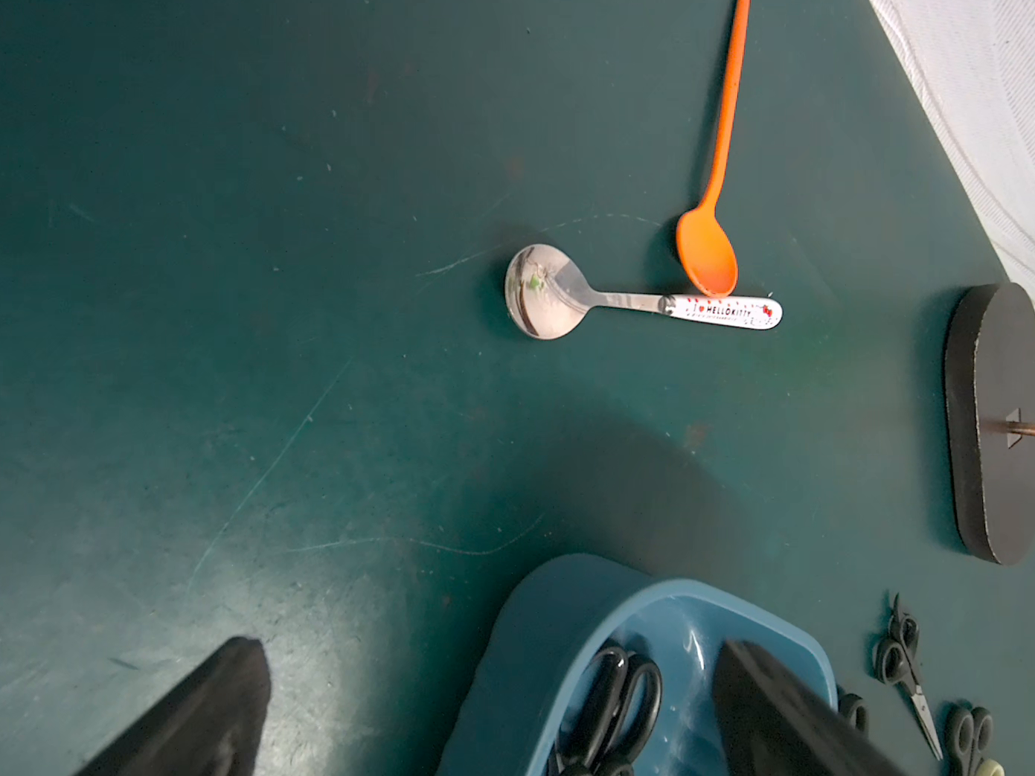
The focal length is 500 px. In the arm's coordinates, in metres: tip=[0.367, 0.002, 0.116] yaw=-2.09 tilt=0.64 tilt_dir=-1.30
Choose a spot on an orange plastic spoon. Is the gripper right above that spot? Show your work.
Orange plastic spoon: at (705, 248)
Where the gripper would land: (365, 526)
Gap right in the picture: about 0.167 m
Gap up in the picture: about 0.111 m
Picture right, in the arm's axes = (cos(yaw), sin(yaw)) = (cos(-2.09), sin(-2.09)) = (-0.496, -0.868)
Picture up, in the arm's axes = (-sin(yaw), cos(yaw)) = (0.868, -0.496)
Move = gap right * picture right + gap up * picture up = 0.167 * (-0.496, -0.868) + 0.111 * (0.868, -0.496) = (0.014, -0.200) m
New position = tip + move = (0.367, 0.002) + (0.014, -0.200) = (0.381, -0.198) m
Distance to move = sqrt(0.014^2 + (-0.200)^2) = 0.200 m
Lined up (within 0.02 m)? 0.200 >= 0.02, so no
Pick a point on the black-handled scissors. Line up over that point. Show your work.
Black-handled scissors: at (591, 760)
Where the gripper would land: (365, 526)
Gap right in the picture: about 0.097 m
Gap up in the picture: about -0.110 m
Picture right, in the arm's axes = (cos(yaw), sin(yaw)) = (cos(-2.09), sin(-2.09)) = (-0.496, -0.868)
Picture up, in the arm's axes = (-sin(yaw), cos(yaw)) = (0.868, -0.496)
Move = gap right * picture right + gap up * picture up = 0.097 * (-0.496, -0.868) + (-0.110) * (0.868, -0.496) = (-0.144, -0.030) m
New position = tip + move = (0.367, 0.002) + (-0.144, -0.030) = (0.223, -0.028) m
Distance to move = sqrt((-0.144)^2 + (-0.030)^2) = 0.147 m
Lined up already (within 0.02 m)? 0.147 >= 0.02, so no
